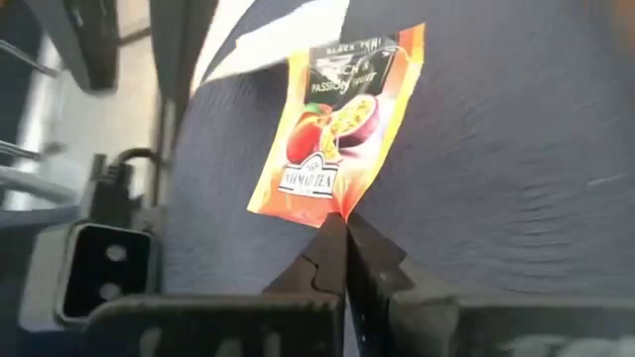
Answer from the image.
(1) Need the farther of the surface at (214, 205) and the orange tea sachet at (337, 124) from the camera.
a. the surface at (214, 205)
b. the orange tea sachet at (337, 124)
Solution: a
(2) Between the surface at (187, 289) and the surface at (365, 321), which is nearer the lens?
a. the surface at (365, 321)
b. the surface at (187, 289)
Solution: a
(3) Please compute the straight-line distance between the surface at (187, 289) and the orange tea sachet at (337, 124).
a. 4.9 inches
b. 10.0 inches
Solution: a
